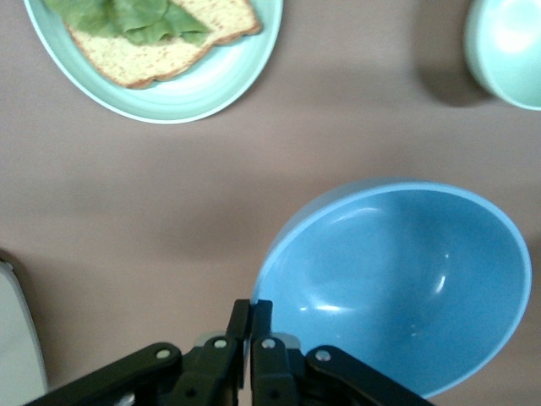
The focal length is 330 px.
[request] Which is nearer to us in this shot, the spot at pixel 476,242 or the spot at pixel 236,366?
[reply] the spot at pixel 236,366
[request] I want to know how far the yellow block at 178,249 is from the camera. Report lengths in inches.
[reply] yellow block not found
[request] Please tell me the depth of the spot at pixel 128,77 as seen from the camera. Report lengths in inches.
[reply] about 10.9 inches
